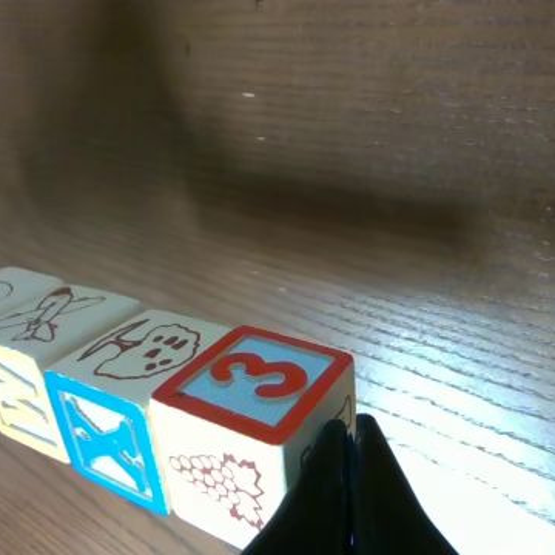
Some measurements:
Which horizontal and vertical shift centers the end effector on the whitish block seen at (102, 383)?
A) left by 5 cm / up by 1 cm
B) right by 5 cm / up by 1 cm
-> A) left by 5 cm / up by 1 cm
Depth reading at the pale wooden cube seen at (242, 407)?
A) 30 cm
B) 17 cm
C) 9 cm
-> C) 9 cm
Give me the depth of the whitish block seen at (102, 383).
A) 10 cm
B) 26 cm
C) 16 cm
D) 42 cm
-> A) 10 cm
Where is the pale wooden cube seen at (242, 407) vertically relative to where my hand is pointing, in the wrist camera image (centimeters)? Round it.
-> up by 1 cm
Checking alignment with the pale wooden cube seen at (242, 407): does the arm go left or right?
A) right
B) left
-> B) left
